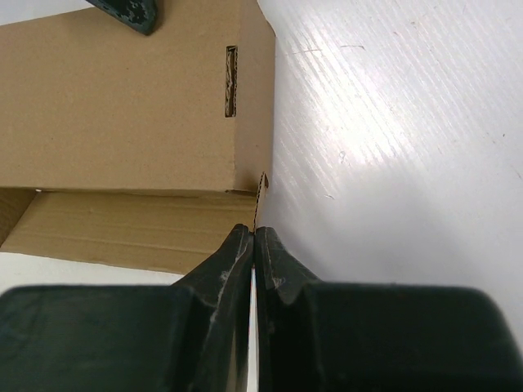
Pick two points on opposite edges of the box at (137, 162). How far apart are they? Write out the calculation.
True size ≈ 12.2 cm
Edge pixels: (137, 33), (137, 267)
Apparent size = 267 - 33 = 234 px
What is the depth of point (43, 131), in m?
0.170
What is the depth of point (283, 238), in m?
0.195
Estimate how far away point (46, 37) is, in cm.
17.2
